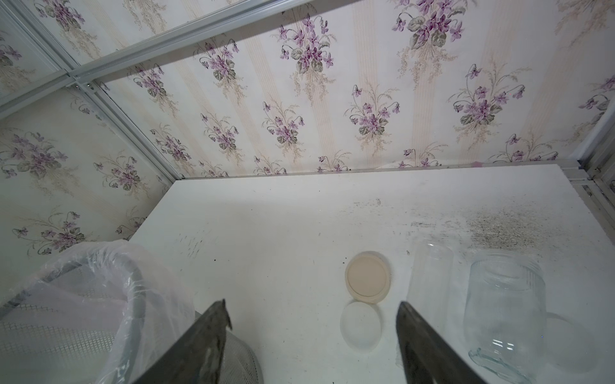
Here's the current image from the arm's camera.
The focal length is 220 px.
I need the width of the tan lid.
8.0 centimetres.
